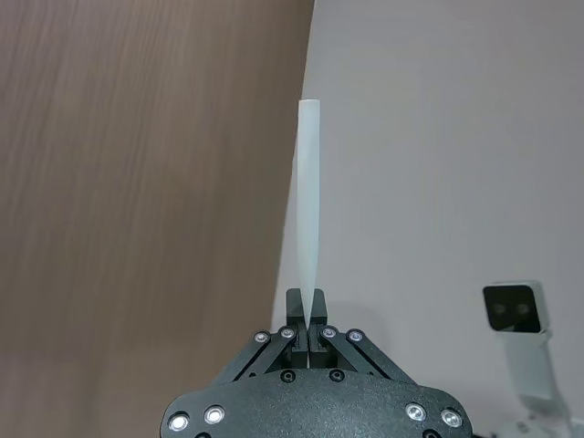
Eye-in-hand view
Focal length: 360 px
**Where along the depth axis is the spot at (70, 13), counting from the camera?**
12.9 inches.

**How far into the scene is the spot at (182, 380), counting from the camera?**
21.9 inches.

**depth from camera for the spot at (383, 186)**
25.8 inches.

**the spot at (526, 76) further than 30 inches from cam
(yes/no)**
No.

**Hey, which is nearer the camera, the spot at (219, 204) or the spot at (96, 44)?**
The spot at (96, 44).

**Quick one: depth of the spot at (352, 81)?**
28.2 inches.

**Determine the distance from the spot at (219, 204) to the spot at (383, 186).**
11.6 inches.

